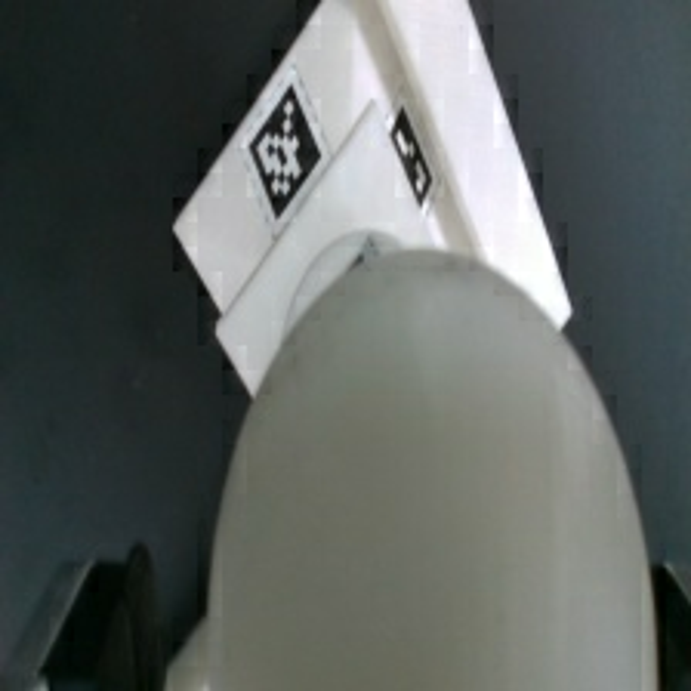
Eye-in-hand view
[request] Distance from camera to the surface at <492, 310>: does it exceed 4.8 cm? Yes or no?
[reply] Yes.
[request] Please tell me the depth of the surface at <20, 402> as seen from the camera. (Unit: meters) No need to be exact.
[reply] 0.20 m.
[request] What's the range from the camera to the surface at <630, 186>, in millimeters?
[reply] 210 mm.
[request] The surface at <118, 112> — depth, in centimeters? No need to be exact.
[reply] 18 cm.
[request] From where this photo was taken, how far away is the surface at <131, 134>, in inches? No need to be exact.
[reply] 7 in.
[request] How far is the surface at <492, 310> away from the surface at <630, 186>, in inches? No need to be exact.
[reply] 7 in.
